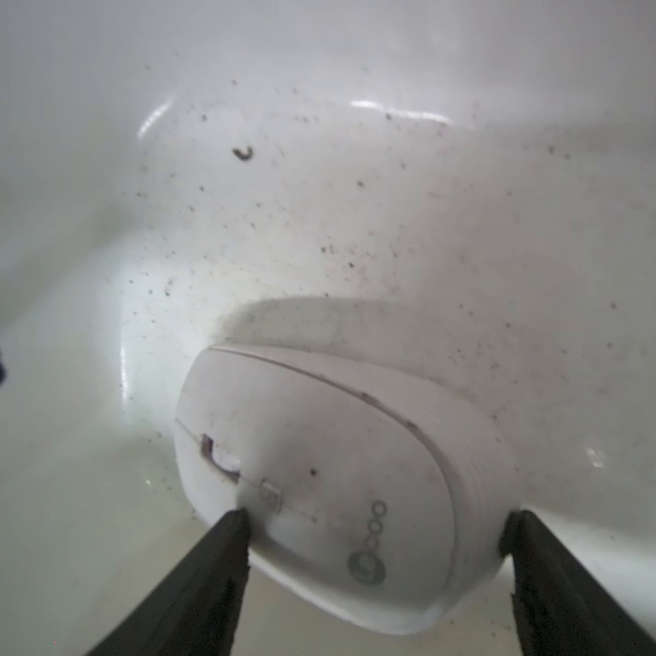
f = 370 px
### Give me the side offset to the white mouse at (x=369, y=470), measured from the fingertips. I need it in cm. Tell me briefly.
From here, 0.3 cm left.

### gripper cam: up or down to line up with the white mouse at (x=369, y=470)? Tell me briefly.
Should be up.

